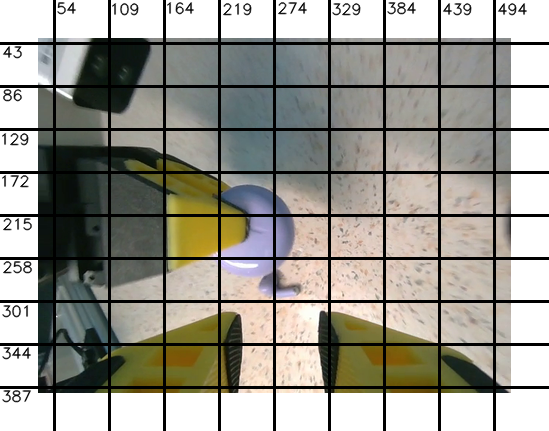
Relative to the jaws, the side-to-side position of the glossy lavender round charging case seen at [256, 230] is 0.01 m left.
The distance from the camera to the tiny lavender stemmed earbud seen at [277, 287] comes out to 0.22 m.
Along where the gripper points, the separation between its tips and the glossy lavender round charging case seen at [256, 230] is 0.06 m.
